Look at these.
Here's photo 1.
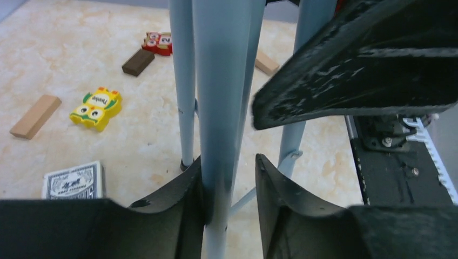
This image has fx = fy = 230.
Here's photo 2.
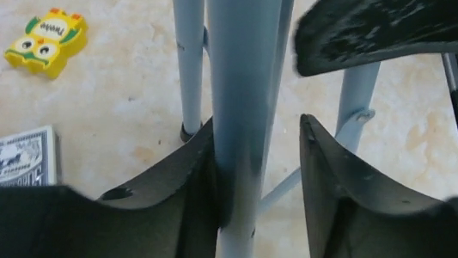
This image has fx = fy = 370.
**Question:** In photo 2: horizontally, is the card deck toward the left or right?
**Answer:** Left.

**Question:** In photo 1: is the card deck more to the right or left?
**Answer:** Left.

